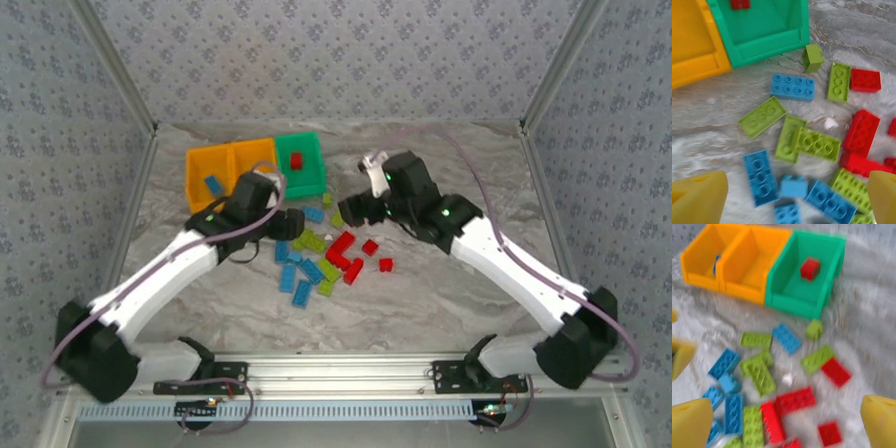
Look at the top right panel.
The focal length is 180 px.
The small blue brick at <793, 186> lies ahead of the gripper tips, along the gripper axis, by 92 mm.
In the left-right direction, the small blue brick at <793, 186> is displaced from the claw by 4 mm left.
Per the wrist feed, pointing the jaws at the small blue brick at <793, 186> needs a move down.
